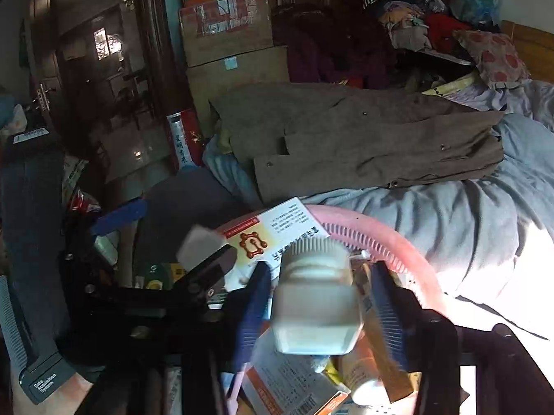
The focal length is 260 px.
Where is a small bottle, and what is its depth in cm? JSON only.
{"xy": [315, 314], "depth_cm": 8.6}
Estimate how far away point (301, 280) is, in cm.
9.3
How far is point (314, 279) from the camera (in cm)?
9.4
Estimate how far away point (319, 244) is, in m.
0.11
